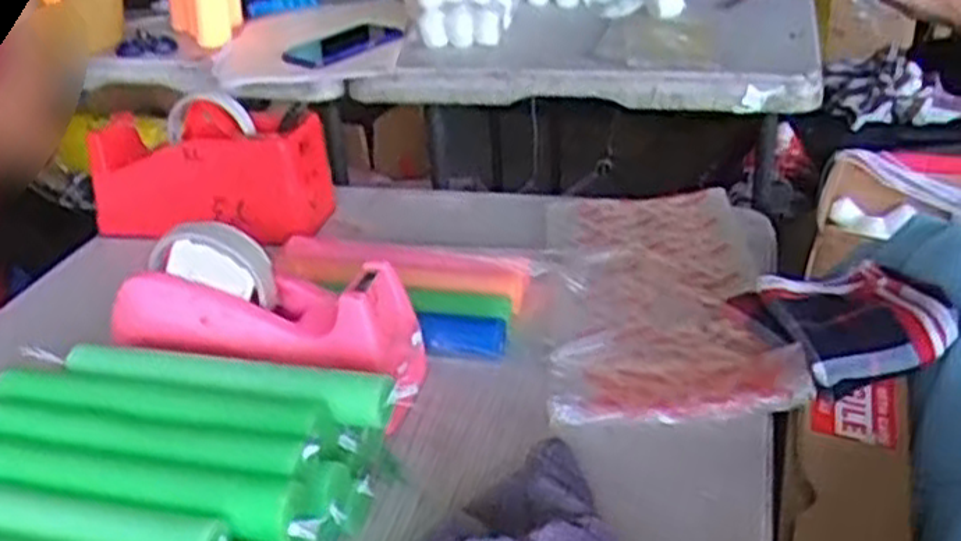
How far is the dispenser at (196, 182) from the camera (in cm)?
83.4
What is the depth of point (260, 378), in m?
0.514
